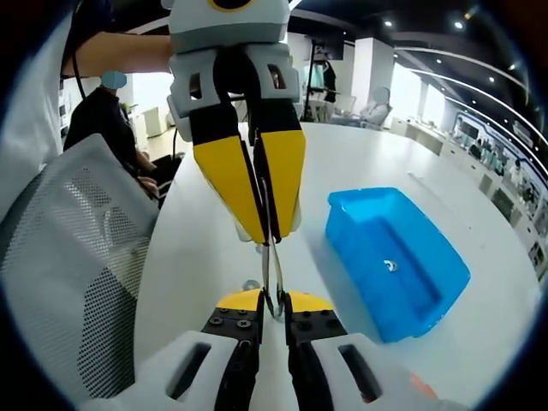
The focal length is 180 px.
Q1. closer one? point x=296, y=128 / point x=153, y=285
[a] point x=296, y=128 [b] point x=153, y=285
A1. a

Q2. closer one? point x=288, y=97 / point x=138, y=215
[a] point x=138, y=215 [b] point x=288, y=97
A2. b

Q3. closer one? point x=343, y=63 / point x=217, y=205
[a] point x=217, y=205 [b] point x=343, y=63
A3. a

